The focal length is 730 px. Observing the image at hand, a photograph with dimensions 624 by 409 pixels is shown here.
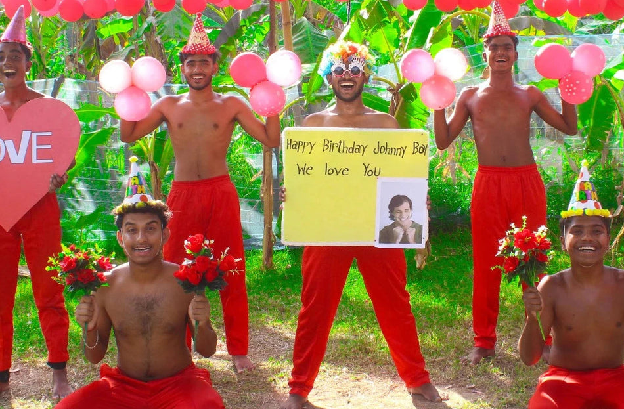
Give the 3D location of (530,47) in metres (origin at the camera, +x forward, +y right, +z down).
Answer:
(7.23, 2.21, -1.58)

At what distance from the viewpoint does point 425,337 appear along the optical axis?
5149 mm

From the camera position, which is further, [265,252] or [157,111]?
[265,252]

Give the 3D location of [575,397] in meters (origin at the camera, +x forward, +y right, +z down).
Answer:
(3.26, 1.17, 0.86)

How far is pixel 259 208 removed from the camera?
760 centimetres

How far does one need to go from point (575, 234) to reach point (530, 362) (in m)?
0.62

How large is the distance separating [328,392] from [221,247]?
1092 millimetres

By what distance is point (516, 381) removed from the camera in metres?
4.43

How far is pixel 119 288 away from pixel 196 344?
0.47 m

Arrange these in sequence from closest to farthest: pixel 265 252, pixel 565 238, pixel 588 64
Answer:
pixel 565 238 < pixel 588 64 < pixel 265 252

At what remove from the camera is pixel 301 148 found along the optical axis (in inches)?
155

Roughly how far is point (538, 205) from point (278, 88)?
1.76 meters

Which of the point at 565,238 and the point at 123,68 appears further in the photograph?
the point at 123,68

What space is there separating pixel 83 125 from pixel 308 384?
443 cm

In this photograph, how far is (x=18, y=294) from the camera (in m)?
6.50

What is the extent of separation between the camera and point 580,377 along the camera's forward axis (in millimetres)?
3314

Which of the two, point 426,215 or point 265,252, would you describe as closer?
point 426,215

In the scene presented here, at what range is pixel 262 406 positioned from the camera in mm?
4235

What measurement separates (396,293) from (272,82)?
55.3 inches

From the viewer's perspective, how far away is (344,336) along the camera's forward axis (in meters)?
5.30

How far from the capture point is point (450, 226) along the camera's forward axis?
26.3 feet

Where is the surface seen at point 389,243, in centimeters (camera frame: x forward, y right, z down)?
(393, 41, 21)

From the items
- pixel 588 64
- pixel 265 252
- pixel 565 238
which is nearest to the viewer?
pixel 565 238
